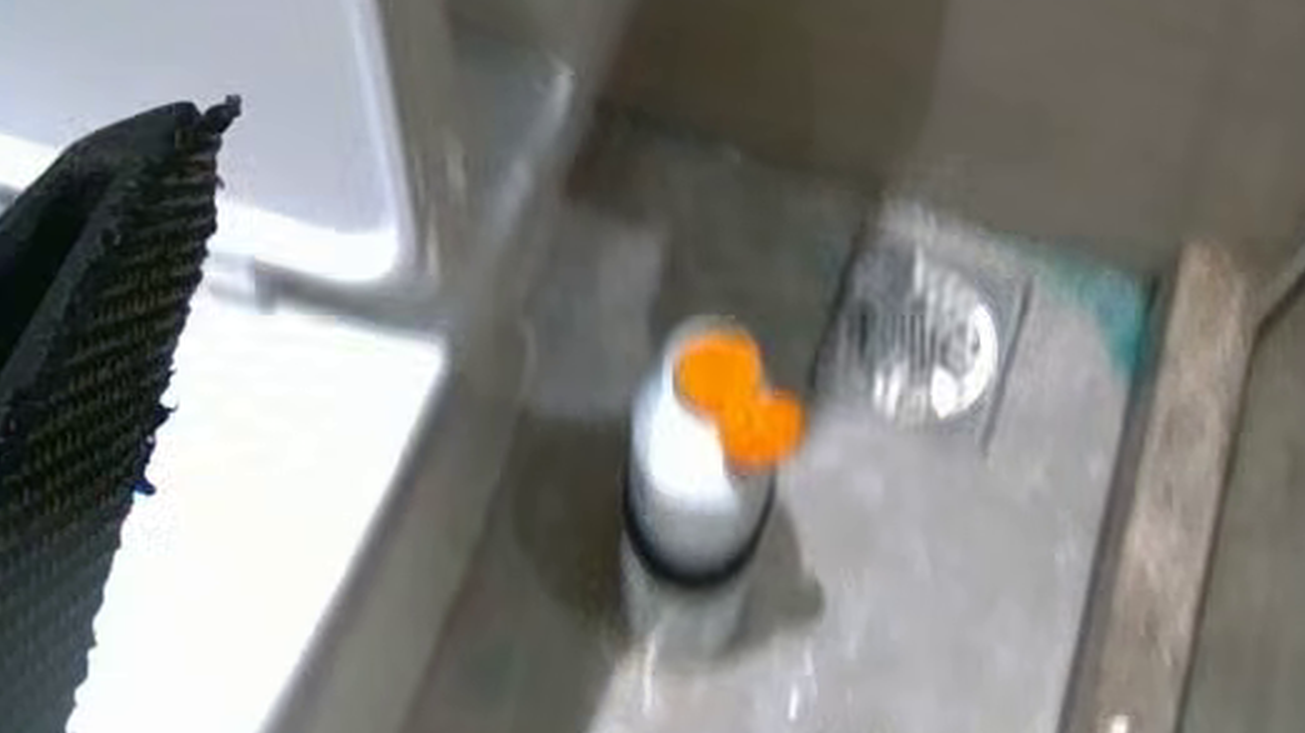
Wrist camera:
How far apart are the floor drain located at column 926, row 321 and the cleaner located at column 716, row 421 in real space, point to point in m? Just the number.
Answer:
0.332
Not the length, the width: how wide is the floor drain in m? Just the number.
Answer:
0.094
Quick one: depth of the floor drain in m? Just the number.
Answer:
0.878
